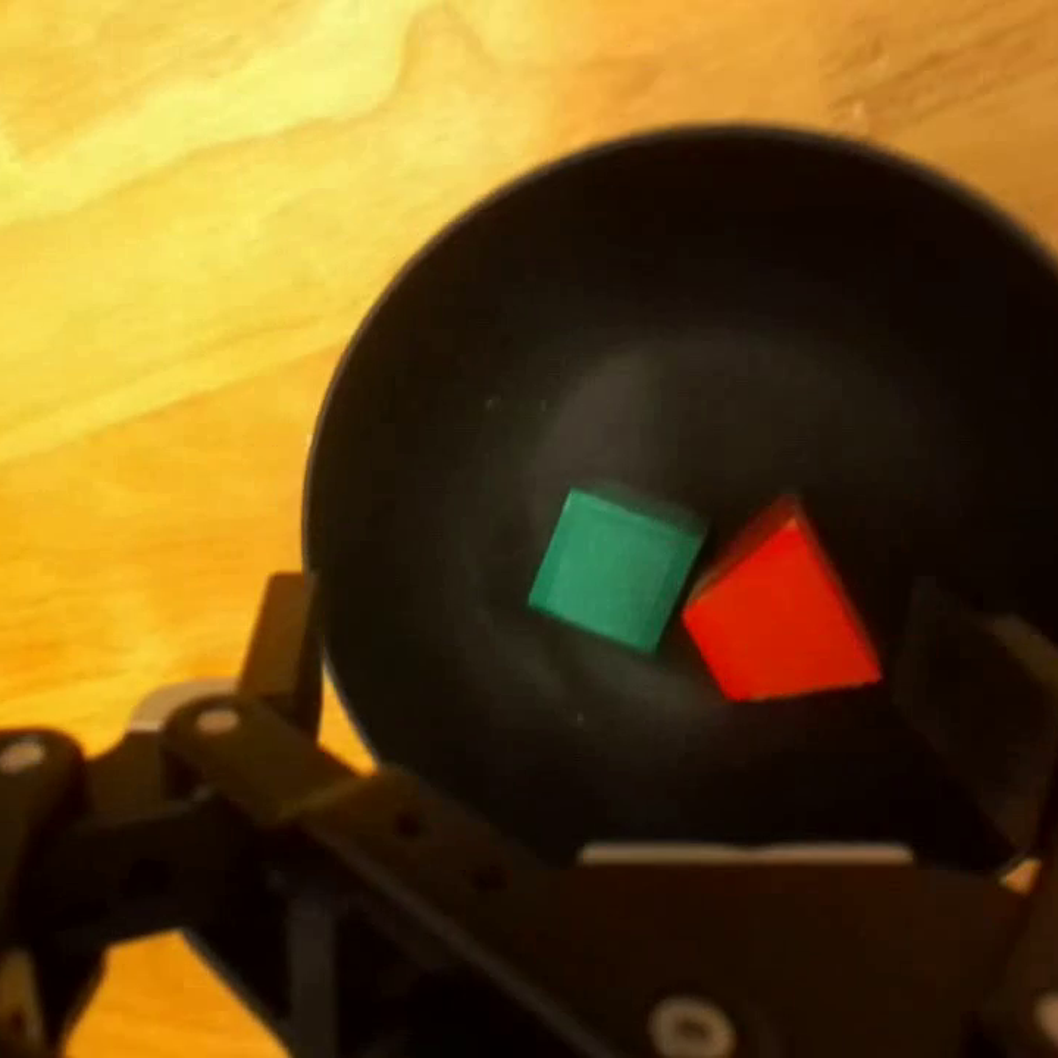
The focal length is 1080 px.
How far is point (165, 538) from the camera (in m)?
0.338
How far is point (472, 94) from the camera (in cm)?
27.6
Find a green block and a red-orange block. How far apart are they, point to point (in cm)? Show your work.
Green block: at (613, 575), depth ≈ 26.2 cm
Red-orange block: at (783, 617), depth ≈ 21.7 cm
Gap across the image ≈ 2.7 cm
Depth gap = 26.2 - 21.7 = 4.5 cm
Straight-line distance = sqrt(gap across the image^2 + depth gap^2) = sqrt(2.7^2 + 4.5^2) = 5.2 cm
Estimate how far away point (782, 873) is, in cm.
9.4
